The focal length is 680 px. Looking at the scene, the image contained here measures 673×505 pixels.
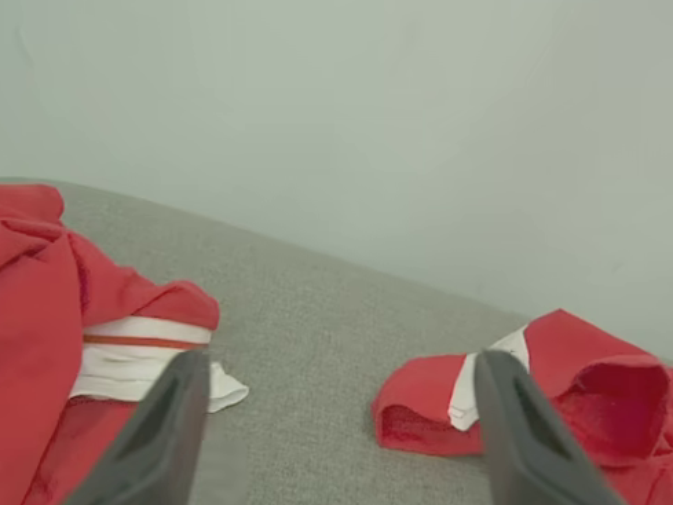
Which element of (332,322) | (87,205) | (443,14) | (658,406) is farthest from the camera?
(443,14)

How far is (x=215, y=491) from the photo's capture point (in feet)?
0.819

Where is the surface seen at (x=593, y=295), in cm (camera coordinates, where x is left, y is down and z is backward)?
(-24.9, 4.2, -64.7)

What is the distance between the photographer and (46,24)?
0.558m

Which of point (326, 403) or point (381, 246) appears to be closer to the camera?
point (326, 403)

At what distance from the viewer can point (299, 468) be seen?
0.269m

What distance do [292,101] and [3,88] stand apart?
0.819 feet

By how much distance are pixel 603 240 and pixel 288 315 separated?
0.376 metres

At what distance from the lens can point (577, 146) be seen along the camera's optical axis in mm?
582

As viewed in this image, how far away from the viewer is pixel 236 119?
58.4 centimetres

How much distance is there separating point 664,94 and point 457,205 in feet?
0.623

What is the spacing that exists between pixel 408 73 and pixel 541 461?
20.26 inches

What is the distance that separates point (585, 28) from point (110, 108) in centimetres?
39.6

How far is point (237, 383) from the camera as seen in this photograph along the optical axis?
0.968ft

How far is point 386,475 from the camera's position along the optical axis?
0.278 meters

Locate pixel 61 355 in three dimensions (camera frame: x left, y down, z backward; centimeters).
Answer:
(9.5, 3.6, -23.1)

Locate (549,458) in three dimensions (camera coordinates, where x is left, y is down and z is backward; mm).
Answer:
(-25, 24, -77)

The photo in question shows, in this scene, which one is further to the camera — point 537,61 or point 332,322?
point 537,61

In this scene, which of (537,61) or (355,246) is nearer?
(537,61)

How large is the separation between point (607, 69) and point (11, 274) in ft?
1.597

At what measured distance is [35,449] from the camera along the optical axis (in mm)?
210

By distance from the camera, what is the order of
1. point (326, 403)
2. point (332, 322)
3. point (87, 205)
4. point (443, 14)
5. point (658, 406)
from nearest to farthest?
point (658, 406), point (326, 403), point (332, 322), point (87, 205), point (443, 14)

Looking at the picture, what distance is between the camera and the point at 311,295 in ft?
1.291
